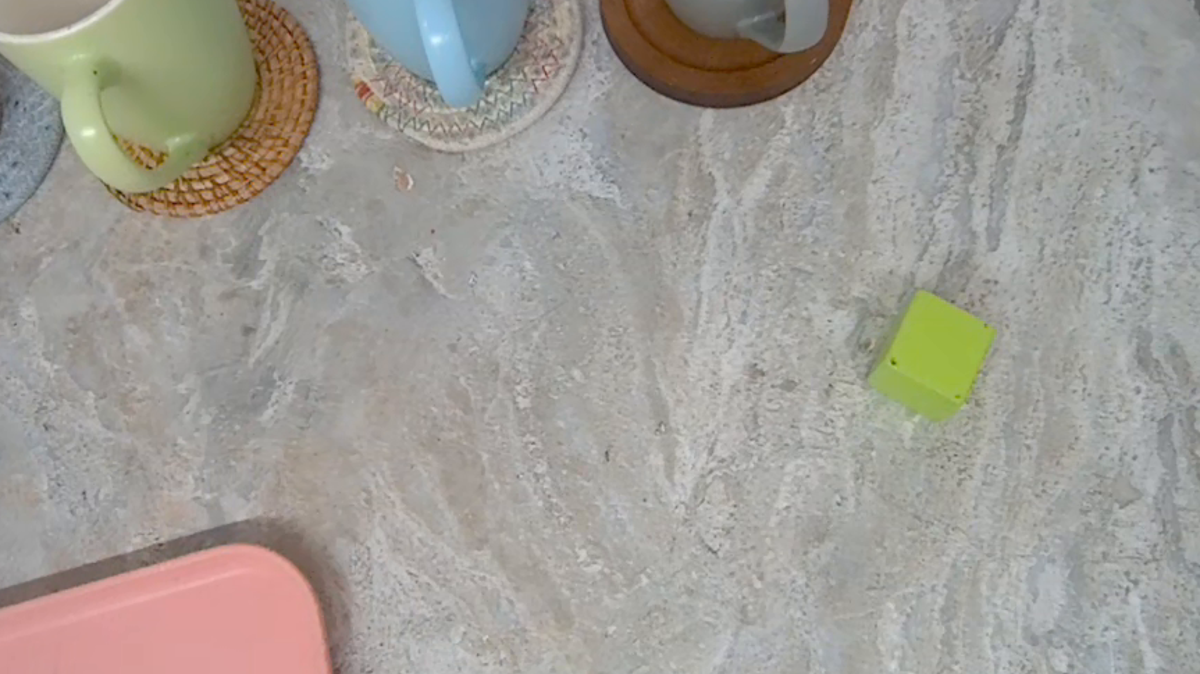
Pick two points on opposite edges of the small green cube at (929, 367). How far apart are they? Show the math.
True span ≈ 3.8 cm
Edges: (907, 409), (960, 309)
Span in pixels = √((960 − 907)² + (409 − 309)²) = 113 px
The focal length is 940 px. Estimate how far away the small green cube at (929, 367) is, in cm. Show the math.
Depth = focal length × true span ÷ span in pixels = 940 × 3.8 ÷ 113 = 31.6 cm
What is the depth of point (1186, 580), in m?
0.325
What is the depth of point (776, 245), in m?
0.376
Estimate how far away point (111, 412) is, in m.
0.386
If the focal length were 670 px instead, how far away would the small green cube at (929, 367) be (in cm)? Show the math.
Depth = focal length × true span ÷ span in pixels = 670 × 3.8 ÷ 113 = 22.5 cm
